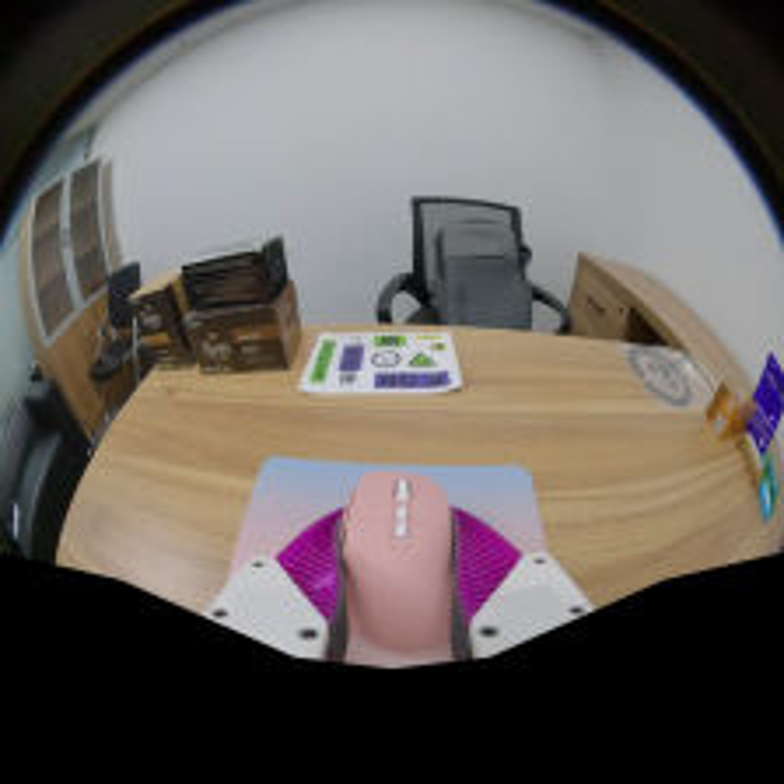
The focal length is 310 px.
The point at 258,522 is 0.0 centimetres above the table.
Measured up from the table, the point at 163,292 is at 13.9 centimetres.
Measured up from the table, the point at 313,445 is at 0.0 centimetres.
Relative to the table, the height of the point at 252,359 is 2.1 centimetres.
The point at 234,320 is 8.4 centimetres above the table.
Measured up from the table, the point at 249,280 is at 13.3 centimetres.
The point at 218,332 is 7.0 centimetres above the table.
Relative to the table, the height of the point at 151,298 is 13.6 centimetres.
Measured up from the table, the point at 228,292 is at 12.1 centimetres.
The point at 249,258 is 16.0 centimetres above the table.
